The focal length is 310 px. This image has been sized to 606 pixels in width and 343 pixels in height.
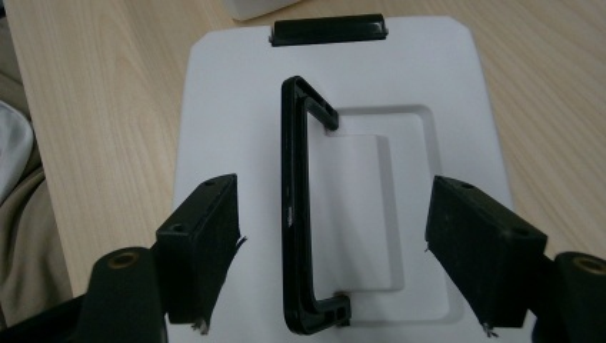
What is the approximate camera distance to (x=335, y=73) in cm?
18.1

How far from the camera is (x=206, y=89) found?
18.3 centimetres

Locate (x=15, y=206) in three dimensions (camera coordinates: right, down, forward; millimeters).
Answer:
(-261, 32, 281)

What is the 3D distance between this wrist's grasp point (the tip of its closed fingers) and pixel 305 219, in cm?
1.6

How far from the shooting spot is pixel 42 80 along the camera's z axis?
8.80 inches

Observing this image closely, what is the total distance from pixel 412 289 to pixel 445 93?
0.349 feet

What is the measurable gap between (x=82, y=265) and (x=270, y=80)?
0.158m

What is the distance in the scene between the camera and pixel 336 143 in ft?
0.555

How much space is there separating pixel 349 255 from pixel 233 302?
6.0 cm

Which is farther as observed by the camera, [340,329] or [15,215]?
[15,215]

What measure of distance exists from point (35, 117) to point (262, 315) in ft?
0.688

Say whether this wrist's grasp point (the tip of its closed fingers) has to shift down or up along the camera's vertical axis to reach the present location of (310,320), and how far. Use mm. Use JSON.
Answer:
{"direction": "down", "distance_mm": 49}

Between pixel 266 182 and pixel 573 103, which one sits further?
pixel 573 103

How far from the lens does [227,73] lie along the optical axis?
0.185 m

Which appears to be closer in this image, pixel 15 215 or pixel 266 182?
pixel 266 182

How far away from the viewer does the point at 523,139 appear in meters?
0.193

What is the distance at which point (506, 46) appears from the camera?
21.2 cm

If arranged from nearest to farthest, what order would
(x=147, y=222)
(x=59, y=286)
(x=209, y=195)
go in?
(x=209, y=195), (x=147, y=222), (x=59, y=286)

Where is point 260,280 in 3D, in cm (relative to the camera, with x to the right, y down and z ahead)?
(-2.0, 5.3, 15.1)

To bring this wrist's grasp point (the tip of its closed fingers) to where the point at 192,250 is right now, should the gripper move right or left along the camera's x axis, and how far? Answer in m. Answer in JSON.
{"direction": "left", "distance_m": 0.033}

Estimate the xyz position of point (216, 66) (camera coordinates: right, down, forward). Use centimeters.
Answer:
(-5.2, -6.3, 18.7)

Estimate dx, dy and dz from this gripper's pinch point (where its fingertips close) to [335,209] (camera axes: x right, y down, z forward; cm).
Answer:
(0.8, 1.3, 4.7)

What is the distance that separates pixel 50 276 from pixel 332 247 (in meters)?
0.260

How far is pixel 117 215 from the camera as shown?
19.3 cm

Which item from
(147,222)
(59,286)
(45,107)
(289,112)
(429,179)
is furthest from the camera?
(59,286)

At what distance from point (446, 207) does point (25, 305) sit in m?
0.336

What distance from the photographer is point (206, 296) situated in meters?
0.074
